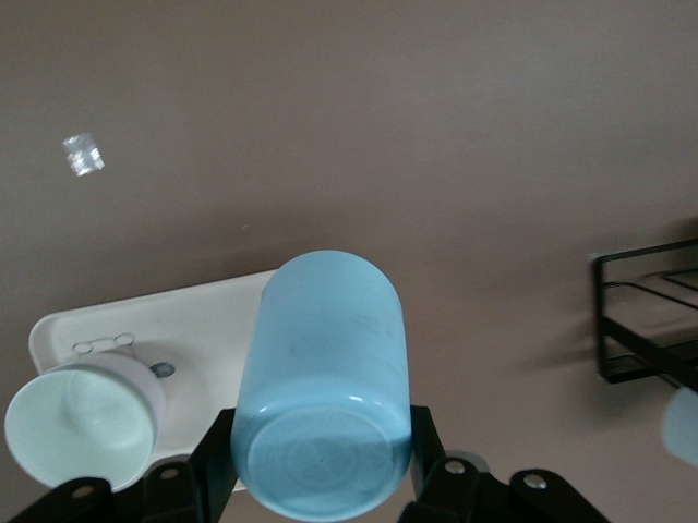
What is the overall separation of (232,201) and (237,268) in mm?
61

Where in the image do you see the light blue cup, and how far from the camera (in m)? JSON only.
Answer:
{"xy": [321, 380], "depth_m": 0.127}

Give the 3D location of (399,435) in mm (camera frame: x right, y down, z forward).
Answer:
(15, 52, 131)

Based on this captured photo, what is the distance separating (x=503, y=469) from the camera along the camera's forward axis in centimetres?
45.0

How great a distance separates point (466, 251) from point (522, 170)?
0.086 m

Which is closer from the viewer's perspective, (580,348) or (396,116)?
(396,116)

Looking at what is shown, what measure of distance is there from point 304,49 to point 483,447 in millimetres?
419

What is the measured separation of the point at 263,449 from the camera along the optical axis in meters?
0.128

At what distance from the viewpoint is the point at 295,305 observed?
0.164 meters

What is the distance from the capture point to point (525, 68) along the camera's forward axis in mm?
352

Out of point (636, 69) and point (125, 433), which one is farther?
point (125, 433)

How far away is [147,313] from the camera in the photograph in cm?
39.1

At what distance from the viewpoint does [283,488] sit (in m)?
0.134

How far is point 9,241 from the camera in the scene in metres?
0.371

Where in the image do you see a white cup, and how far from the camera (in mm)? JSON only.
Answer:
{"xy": [83, 424], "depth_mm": 398}

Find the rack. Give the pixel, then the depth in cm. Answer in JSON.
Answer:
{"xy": [647, 317], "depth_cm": 41.1}

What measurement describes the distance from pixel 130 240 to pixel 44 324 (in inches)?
4.62

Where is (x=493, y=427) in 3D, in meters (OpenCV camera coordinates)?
(0.146, 0.168, 0.437)

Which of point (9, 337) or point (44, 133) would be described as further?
point (9, 337)

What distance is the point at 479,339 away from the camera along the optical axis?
0.411 metres
